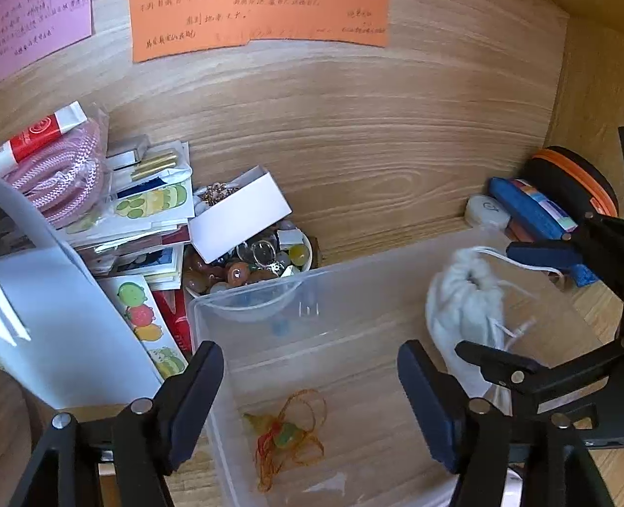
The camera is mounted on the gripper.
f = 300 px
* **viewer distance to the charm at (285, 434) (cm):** 16.5
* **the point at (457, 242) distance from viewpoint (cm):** 23.5
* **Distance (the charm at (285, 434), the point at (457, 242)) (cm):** 19.9
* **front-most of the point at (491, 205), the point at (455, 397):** point at (455, 397)
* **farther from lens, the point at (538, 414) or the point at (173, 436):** point at (538, 414)
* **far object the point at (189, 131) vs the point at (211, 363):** point at (189, 131)
